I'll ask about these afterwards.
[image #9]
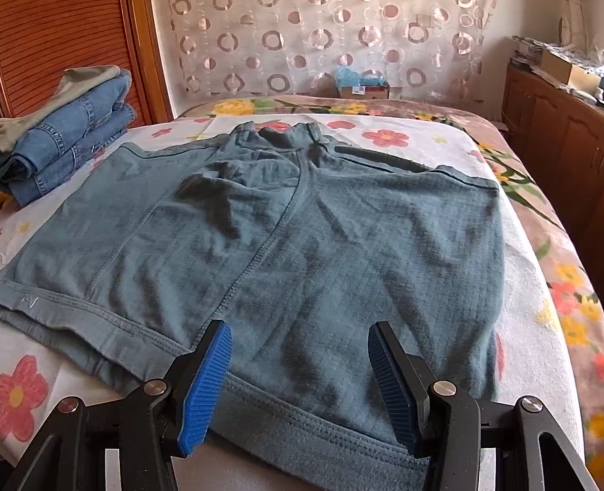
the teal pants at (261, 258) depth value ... 0.244 m.
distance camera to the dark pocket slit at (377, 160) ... 0.334 m.
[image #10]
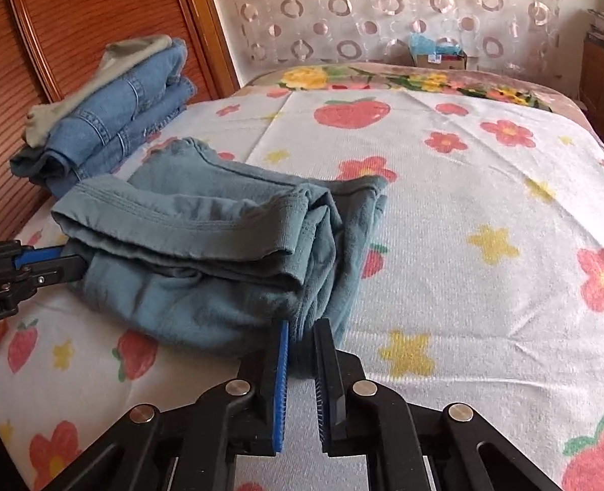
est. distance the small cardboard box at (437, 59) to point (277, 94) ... 1.536 m.
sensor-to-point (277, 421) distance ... 0.071 m.
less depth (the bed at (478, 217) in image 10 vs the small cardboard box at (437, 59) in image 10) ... The bed.
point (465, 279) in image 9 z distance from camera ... 0.210 m.
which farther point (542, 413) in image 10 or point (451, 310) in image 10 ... Point (451, 310) in image 10.
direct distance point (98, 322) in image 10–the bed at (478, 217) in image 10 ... 0.262 m.
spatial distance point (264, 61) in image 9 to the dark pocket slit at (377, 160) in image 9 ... 1.967 m.
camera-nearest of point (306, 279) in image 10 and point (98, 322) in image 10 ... Point (306, 279) in image 10.
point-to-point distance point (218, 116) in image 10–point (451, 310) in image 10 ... 0.377 m.
